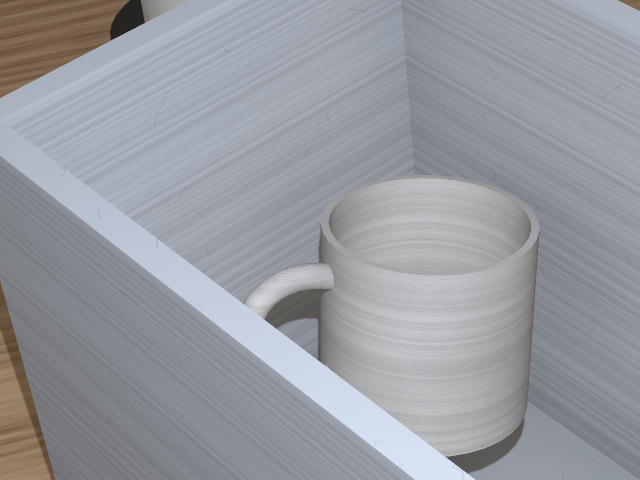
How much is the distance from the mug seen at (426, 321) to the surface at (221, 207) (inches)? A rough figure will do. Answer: That's roughly 4 in.
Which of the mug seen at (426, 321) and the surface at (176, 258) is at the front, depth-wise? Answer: the surface at (176, 258)
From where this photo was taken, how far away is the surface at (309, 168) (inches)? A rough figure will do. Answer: Looks like 29 in.
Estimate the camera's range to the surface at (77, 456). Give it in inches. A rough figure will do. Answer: Roughly 27 in from the viewpoint.
